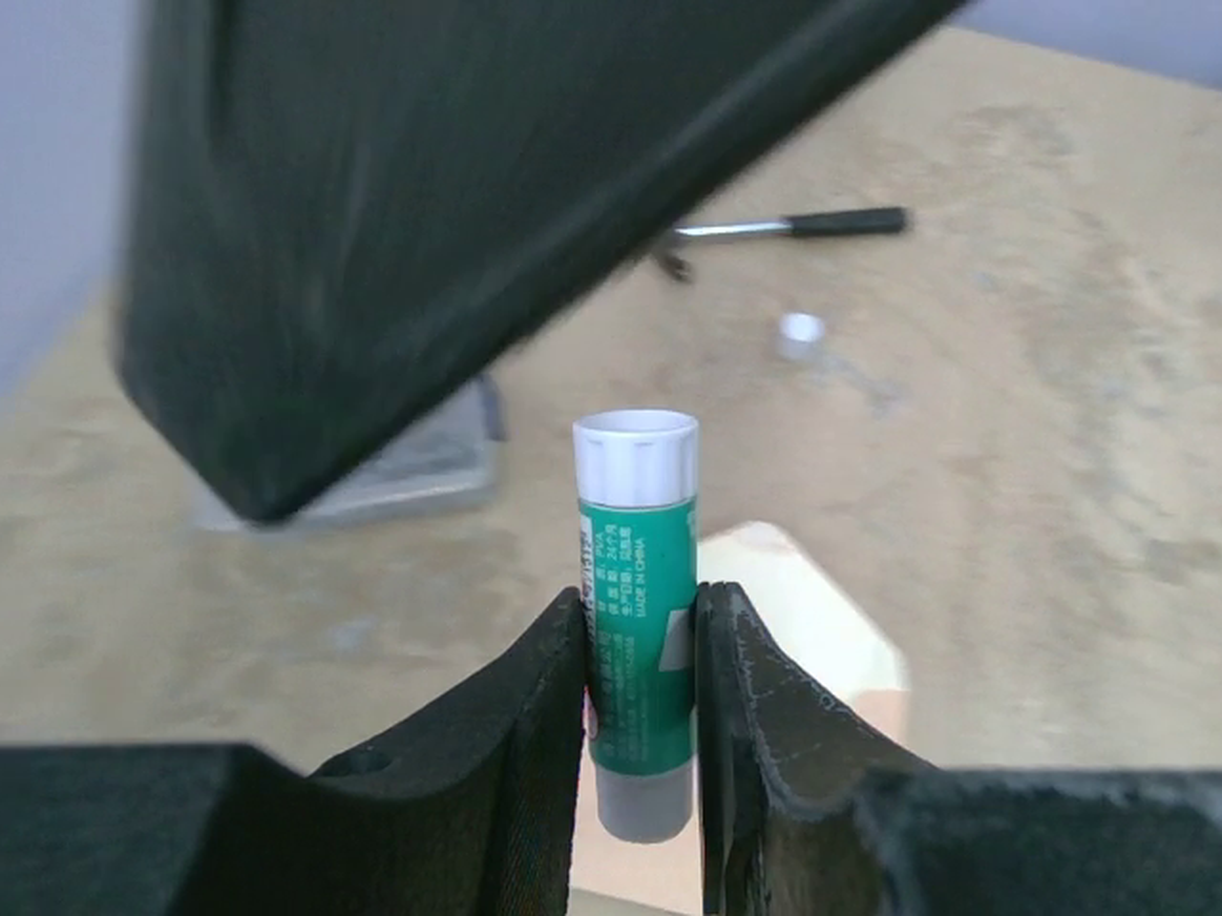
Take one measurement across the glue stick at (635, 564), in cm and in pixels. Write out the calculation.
Physical size ≈ 7.6 cm
Opposite edges: (635, 411), (635, 842)
Apparent size = 842 - 411 = 431 px
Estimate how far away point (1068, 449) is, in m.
0.454
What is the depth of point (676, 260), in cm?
49.6
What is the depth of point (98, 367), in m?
0.450
